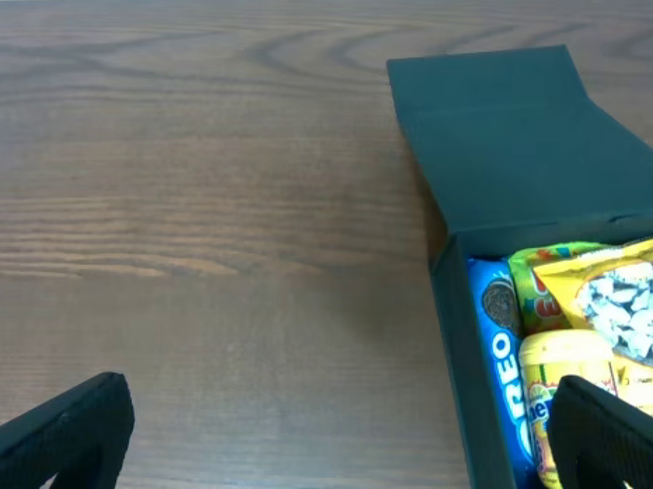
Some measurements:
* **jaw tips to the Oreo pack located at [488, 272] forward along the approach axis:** 22.7 cm
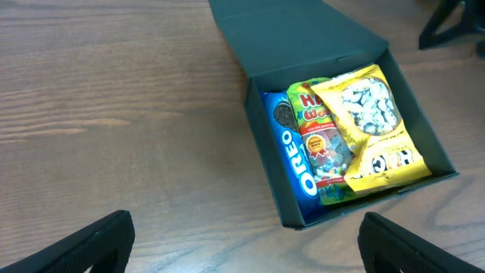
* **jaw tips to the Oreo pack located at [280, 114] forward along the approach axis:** 23.0 cm
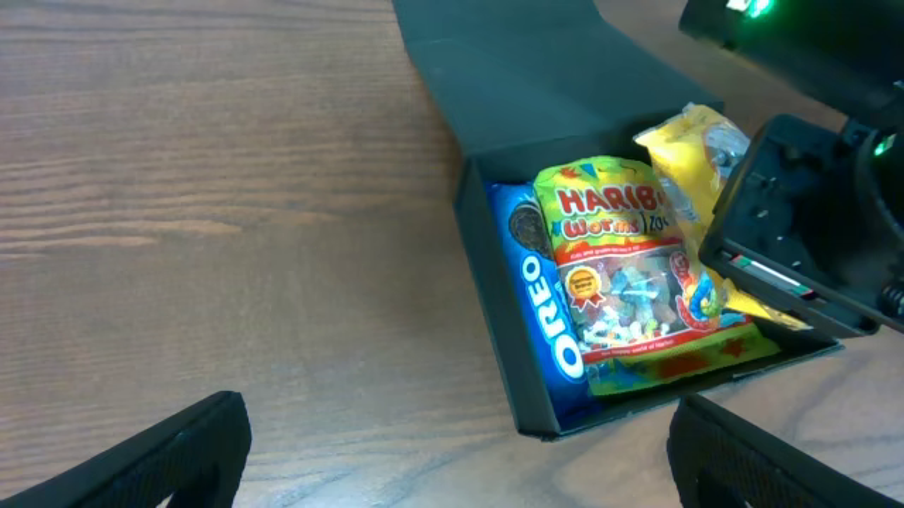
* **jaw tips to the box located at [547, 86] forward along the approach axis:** 31.2 cm
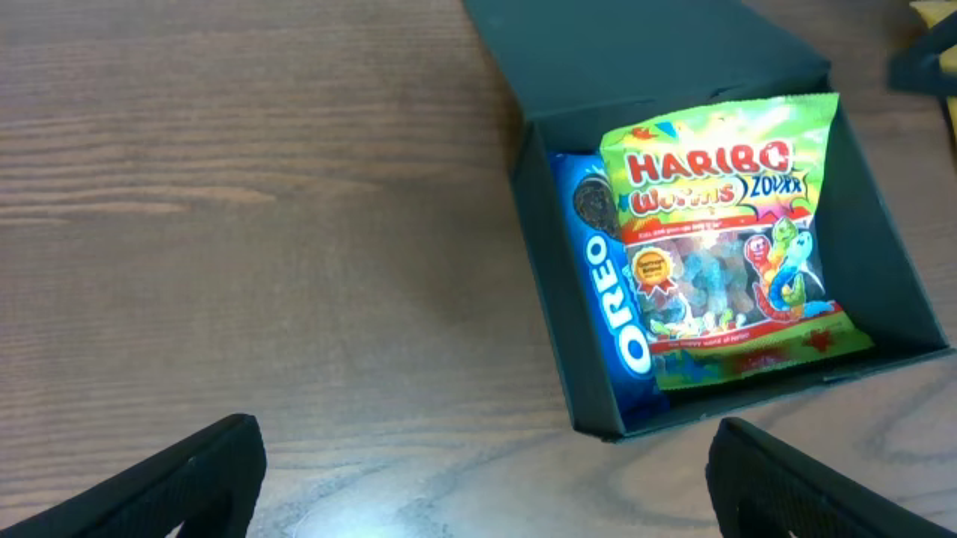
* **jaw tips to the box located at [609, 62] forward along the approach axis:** 27.2 cm
